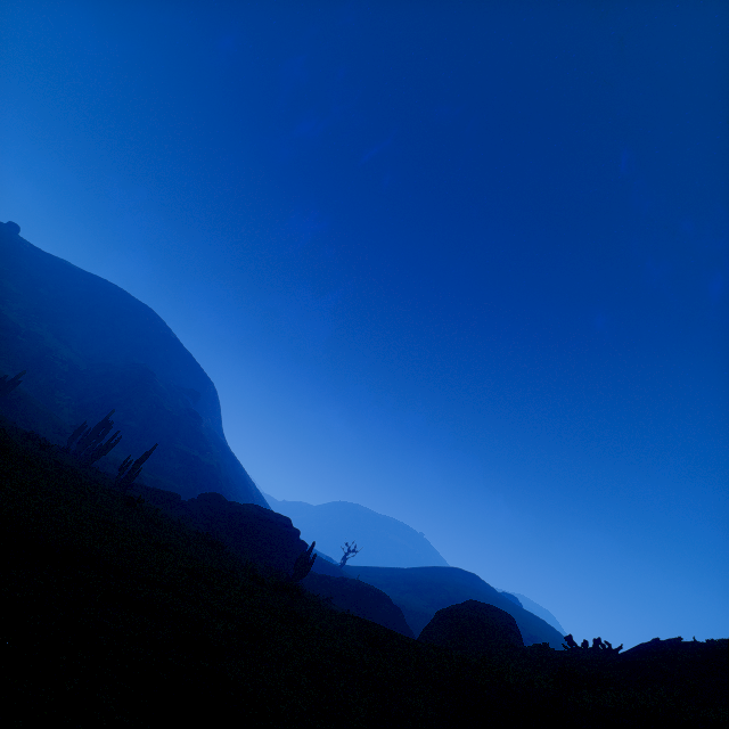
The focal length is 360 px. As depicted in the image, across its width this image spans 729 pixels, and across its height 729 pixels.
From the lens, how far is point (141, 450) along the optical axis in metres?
65.4

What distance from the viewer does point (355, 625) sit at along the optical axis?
34.6ft

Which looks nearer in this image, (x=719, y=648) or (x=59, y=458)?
(x=719, y=648)

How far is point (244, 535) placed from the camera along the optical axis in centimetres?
3534

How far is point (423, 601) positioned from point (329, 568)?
748 inches

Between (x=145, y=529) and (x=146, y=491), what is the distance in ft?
93.5

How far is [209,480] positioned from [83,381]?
30490mm

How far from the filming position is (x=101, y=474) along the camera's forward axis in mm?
31156

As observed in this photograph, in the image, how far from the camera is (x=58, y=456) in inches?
931

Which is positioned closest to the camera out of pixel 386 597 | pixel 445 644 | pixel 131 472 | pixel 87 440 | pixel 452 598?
pixel 445 644

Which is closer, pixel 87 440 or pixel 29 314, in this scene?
pixel 87 440

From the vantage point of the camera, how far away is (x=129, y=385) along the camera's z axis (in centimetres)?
7656

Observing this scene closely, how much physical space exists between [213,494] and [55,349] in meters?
55.4

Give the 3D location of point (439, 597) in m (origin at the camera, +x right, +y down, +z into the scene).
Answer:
(14.83, 46.29, 72.44)

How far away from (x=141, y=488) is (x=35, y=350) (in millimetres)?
50311

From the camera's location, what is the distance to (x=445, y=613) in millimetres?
21922

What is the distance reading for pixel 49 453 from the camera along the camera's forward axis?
68.8 feet

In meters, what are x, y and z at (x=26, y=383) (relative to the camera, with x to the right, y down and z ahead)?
(-54.23, 3.02, 58.53)

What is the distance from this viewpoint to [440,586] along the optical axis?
77688 mm

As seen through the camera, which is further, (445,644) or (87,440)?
(87,440)

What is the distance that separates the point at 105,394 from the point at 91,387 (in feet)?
8.78

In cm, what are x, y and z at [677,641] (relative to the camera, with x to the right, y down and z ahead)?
(895, 794, 1044)

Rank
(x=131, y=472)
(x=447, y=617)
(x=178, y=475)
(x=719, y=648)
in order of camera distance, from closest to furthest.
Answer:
(x=719, y=648), (x=447, y=617), (x=131, y=472), (x=178, y=475)
